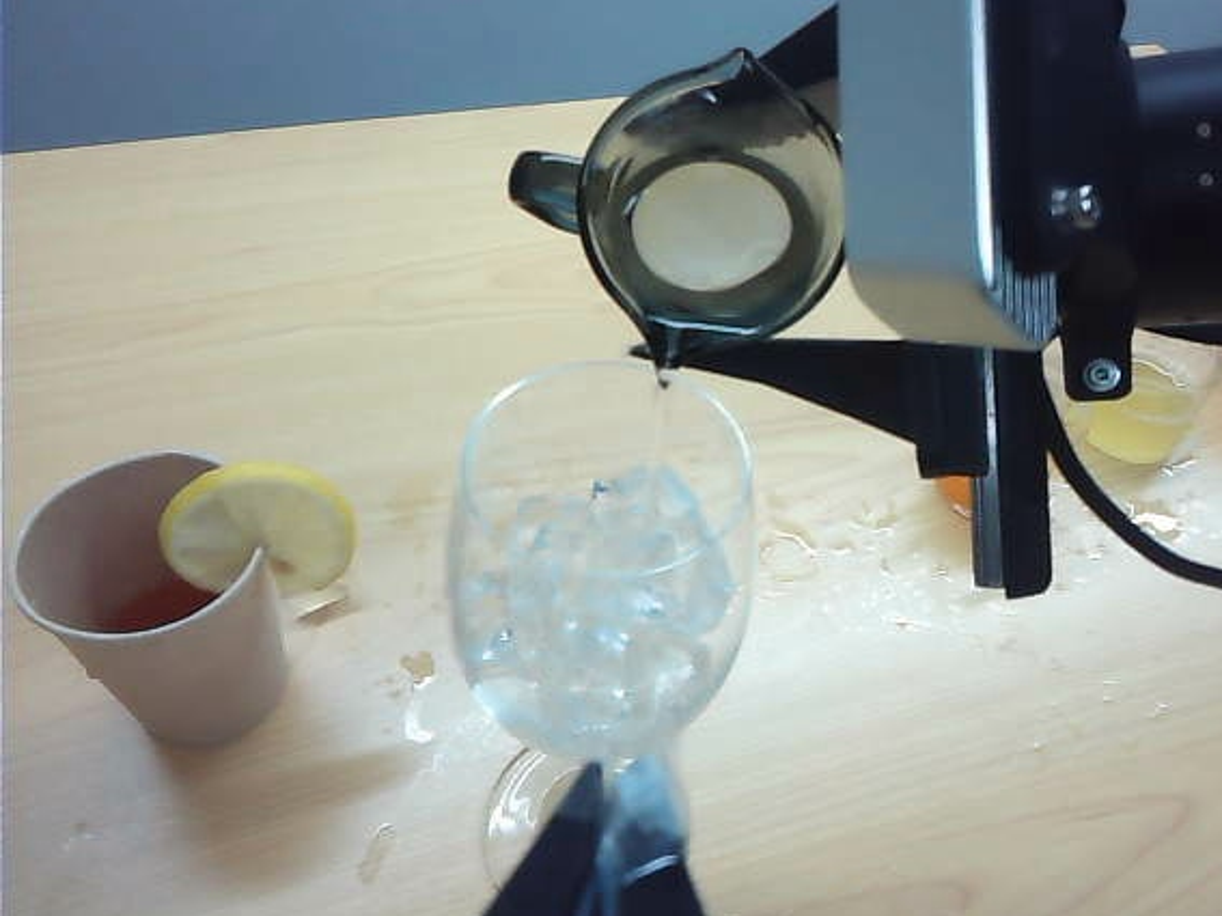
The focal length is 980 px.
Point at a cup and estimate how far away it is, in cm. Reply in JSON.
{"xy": [195, 662], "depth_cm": 31.7}
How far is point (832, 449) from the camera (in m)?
0.504
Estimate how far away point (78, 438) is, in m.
0.459
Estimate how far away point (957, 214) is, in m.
0.126
